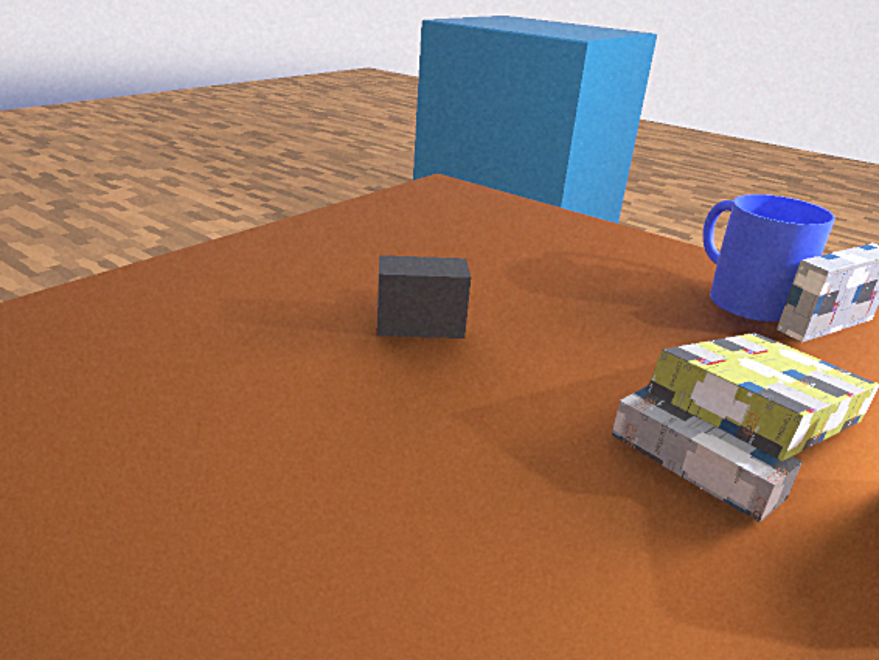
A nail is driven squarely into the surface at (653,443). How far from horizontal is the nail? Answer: 0°
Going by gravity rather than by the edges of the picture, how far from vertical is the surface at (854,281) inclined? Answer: 0°
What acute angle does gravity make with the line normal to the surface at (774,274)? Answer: 89°
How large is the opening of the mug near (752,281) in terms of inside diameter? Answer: 79mm
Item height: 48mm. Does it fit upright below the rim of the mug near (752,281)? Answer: yep
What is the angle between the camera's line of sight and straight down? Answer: 62°
